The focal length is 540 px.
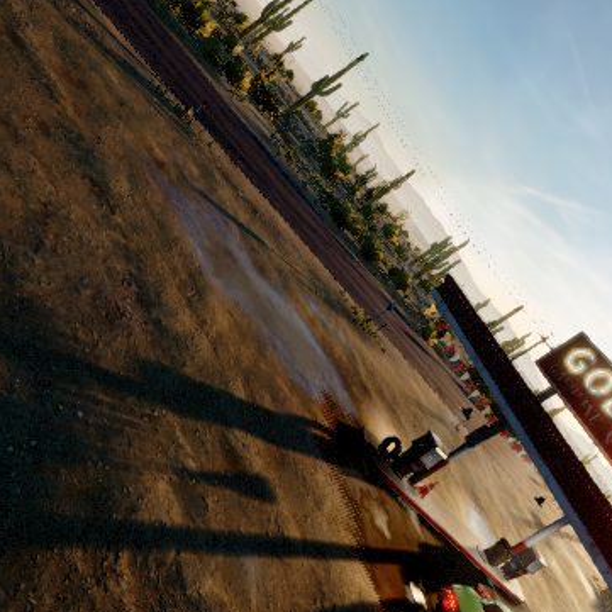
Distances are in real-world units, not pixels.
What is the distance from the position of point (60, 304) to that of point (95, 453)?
2.31 metres

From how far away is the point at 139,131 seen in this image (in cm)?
1494

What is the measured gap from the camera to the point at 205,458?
9135 mm

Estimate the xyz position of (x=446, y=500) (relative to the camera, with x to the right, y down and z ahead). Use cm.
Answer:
(524, 703, 2055)

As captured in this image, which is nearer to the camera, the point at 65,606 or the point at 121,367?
the point at 65,606

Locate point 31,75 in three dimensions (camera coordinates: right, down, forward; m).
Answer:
(-5.79, -4.93, 11.49)

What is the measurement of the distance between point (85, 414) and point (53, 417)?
503mm

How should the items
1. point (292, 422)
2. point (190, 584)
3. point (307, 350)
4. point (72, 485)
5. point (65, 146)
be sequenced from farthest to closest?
point (307, 350), point (292, 422), point (65, 146), point (190, 584), point (72, 485)

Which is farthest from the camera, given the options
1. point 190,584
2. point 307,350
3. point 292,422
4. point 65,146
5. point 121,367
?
point 307,350

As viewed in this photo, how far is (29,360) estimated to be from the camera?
7188 millimetres

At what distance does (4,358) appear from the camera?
6870mm

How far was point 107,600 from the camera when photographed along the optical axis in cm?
628

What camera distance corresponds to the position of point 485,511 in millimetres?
24800

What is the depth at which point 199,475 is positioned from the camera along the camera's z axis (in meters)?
8.73

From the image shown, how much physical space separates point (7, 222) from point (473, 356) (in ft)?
34.3

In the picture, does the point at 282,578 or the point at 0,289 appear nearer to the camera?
the point at 0,289

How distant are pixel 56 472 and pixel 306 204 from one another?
2541cm

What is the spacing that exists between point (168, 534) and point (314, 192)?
3075cm

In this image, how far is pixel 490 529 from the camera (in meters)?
24.0

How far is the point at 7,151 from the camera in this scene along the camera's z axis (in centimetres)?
925

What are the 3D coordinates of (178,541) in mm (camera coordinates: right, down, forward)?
(-1595, 2968, 7573)

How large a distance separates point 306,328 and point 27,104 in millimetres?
9969

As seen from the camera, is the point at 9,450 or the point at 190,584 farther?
the point at 190,584
